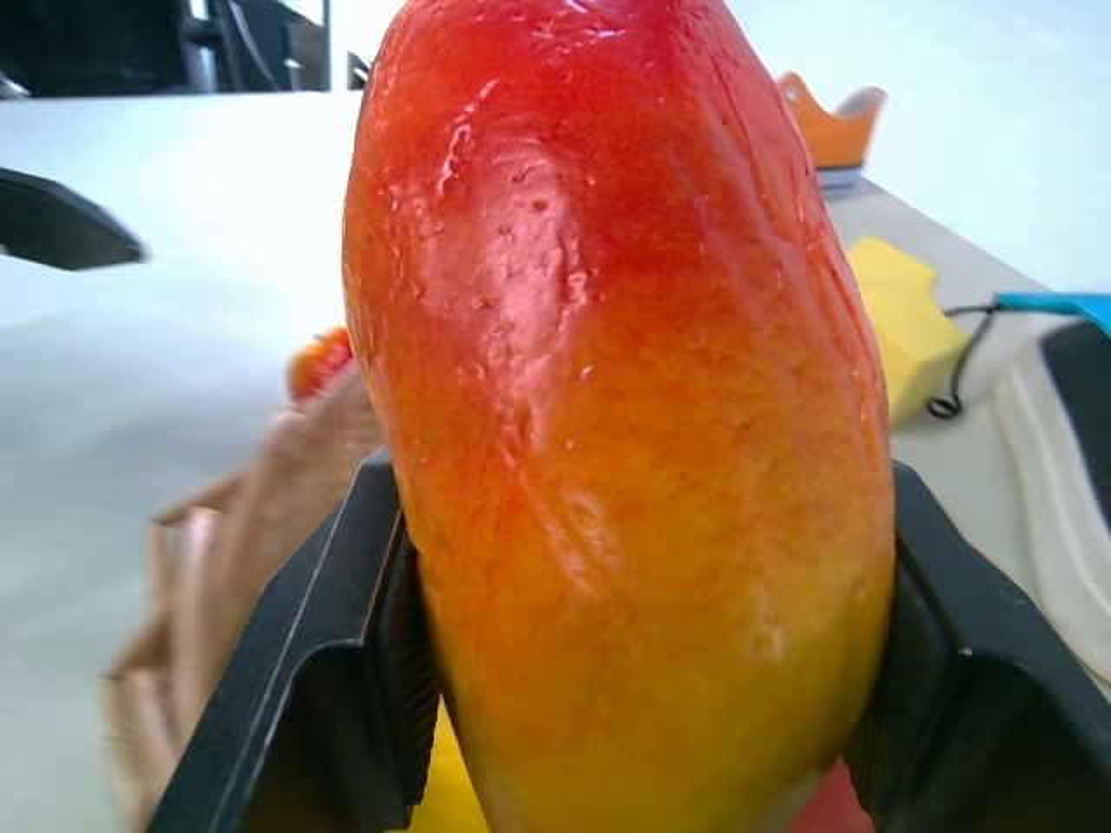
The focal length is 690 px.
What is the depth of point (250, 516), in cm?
14.1
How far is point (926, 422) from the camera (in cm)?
39.1
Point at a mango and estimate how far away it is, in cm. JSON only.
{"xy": [615, 346], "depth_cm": 5.5}
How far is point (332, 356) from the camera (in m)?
0.272
